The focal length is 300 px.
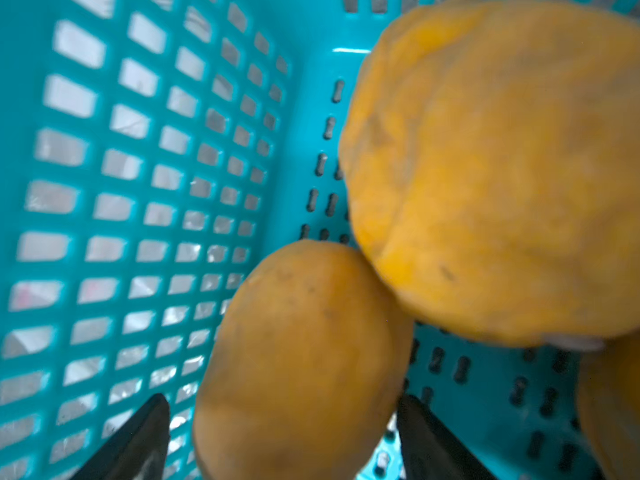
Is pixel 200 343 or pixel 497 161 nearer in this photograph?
pixel 497 161

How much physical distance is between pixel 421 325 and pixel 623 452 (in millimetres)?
55

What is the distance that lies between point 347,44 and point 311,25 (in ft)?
0.059

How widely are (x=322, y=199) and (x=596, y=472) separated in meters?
0.125

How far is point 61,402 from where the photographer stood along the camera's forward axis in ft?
0.231

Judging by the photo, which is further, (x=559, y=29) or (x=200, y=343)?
(x=200, y=343)

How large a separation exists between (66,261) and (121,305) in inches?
0.79

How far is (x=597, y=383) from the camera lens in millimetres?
89

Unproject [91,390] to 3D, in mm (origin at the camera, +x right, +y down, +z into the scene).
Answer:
(-64, 39, 77)

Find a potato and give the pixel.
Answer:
[302, 362]

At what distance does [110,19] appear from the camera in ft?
0.199

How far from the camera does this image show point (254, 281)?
3.60 inches

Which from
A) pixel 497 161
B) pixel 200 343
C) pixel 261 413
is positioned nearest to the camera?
pixel 497 161

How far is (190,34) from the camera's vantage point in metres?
0.078

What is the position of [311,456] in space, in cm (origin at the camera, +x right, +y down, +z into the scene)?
(-0.3, 5.2, 7.8)

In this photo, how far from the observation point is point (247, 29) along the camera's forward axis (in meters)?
0.096

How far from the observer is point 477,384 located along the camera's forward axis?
0.116m

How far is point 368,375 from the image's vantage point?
0.082 metres
